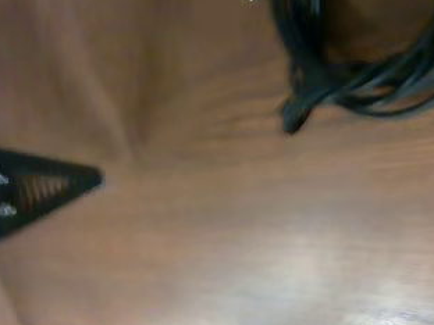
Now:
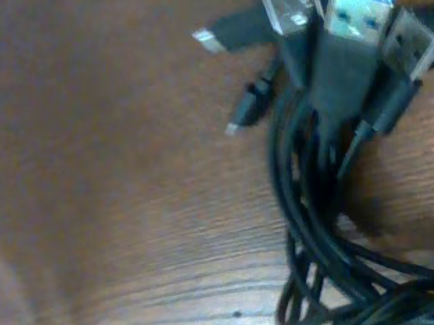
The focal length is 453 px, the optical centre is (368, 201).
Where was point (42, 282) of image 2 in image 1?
[125, 105]
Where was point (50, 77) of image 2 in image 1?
out of view
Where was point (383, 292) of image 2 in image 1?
[311, 86]
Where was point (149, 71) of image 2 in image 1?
out of view
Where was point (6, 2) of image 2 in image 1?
out of view
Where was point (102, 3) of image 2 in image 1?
out of view
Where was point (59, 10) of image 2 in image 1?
out of view
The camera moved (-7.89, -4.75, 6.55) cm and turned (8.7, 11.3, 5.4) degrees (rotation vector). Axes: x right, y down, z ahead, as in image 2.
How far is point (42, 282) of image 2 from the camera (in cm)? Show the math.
In image 1: (125, 105)
Lens distortion: too large to triangulate
Depth by eye: about 24.4 cm
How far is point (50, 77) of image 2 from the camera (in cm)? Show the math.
In image 1: out of view, so can't triangulate
Depth by eye: about 20.4 cm
